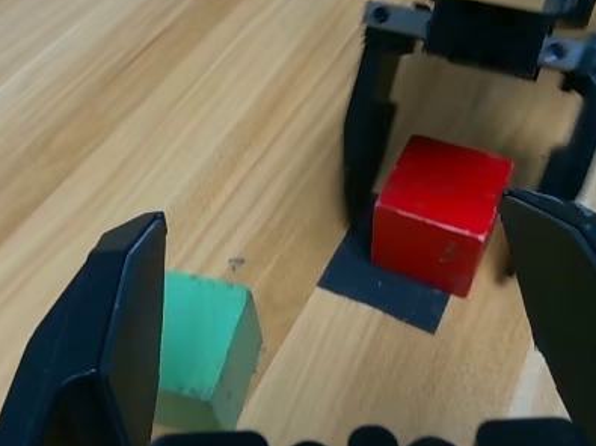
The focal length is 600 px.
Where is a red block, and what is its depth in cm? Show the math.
Position in the image: (436, 205)
Edges: (411, 276), (459, 147)
Span in pixels = √((459 - 411)² + (276 - 147)²) = 138 px
True span ≈ 5.5 cm
Depth = focal length × true span / span in pixels = 600 × 5.5 / 138 = 23.9 cm
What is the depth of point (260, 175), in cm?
28.5
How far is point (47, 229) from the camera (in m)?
0.275
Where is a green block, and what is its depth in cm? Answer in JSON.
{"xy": [211, 330], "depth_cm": 19.1}
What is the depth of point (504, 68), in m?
0.210
